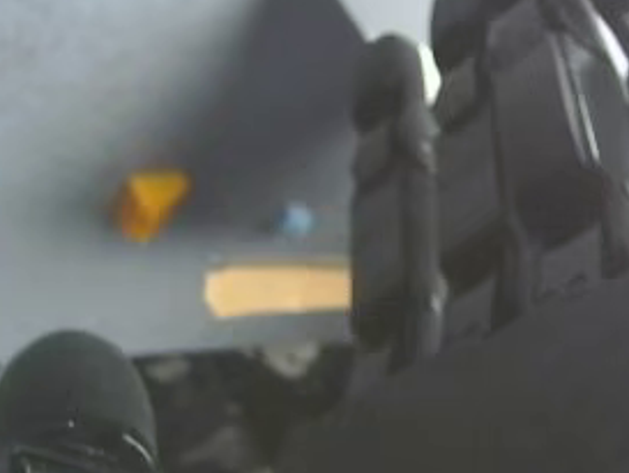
<question>What distance separates the spot at pixel [252, 95] from the camera? [centimetres]</question>
<answer>41</answer>
<question>Would the spot at pixel [252, 65] be farther from the viewpoint than the spot at pixel [47, 248]? Return a boolean.</question>
<answer>false</answer>
<question>How far back from the lens is the spot at pixel [245, 174]? [centimetres]</question>
<answer>47</answer>
<question>please estimate depth for the spot at pixel [312, 47]
[centimetres]</question>
<answer>39</answer>
